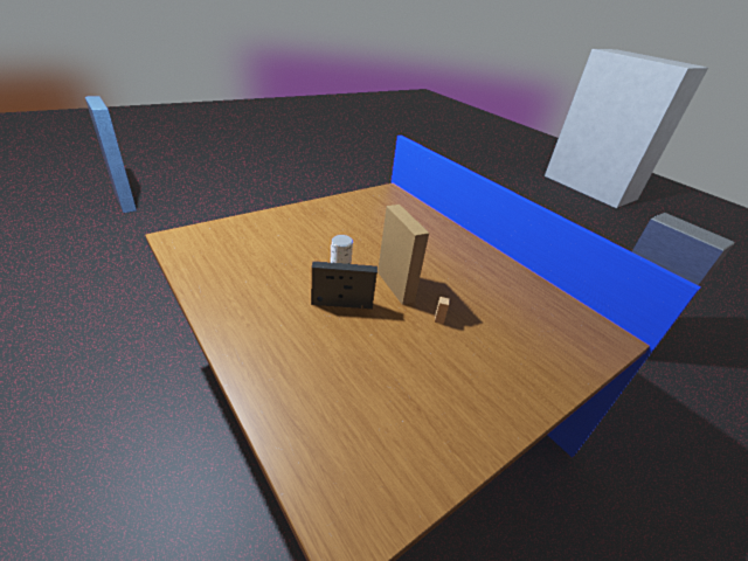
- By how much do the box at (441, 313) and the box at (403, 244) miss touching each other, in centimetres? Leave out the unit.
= 8.0
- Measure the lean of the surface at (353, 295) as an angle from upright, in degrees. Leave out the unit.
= 1
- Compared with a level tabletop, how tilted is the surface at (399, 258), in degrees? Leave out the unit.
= 90
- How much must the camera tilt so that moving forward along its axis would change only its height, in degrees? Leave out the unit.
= 53
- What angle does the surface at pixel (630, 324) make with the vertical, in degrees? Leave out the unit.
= 1
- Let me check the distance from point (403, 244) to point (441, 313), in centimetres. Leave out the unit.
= 22.3
